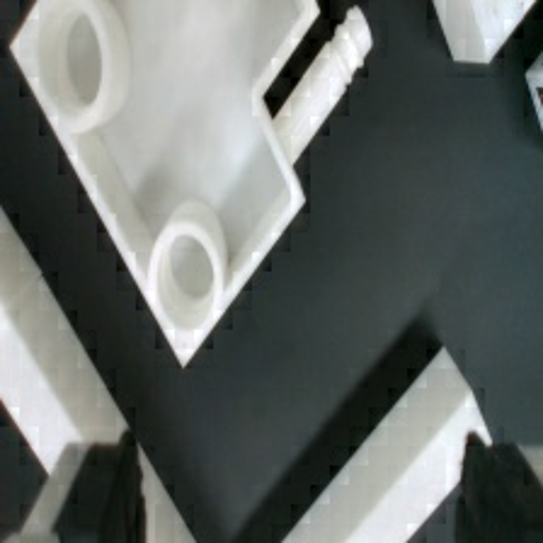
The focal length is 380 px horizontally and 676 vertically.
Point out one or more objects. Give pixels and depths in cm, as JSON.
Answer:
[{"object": "flat slab", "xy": [158, 146], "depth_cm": 18.7}, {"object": "white bar", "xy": [401, 437], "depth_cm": 20.0}, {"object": "short peg", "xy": [328, 61], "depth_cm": 16.9}]

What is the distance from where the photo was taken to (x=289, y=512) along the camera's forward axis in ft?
0.733

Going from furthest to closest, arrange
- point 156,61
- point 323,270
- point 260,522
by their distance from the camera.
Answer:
point 260,522
point 323,270
point 156,61

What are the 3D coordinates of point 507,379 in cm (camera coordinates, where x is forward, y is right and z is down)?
(21.5, 13.0, 3.5)

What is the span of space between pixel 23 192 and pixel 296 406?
15.2cm

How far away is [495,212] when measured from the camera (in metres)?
0.199

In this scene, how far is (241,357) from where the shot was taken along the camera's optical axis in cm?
20.7

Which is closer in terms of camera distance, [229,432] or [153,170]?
[153,170]

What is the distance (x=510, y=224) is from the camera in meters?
0.200

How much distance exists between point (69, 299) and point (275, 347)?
0.353ft

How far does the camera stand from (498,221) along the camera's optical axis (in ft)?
0.655

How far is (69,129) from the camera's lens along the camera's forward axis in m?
0.158

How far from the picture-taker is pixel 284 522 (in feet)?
0.736

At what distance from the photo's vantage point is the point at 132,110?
0.602 feet

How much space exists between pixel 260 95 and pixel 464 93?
103 mm

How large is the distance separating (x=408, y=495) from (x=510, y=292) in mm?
84

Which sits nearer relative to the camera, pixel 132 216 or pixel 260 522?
pixel 132 216

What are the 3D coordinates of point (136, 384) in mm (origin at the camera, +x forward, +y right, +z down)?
(207, -75, 35)
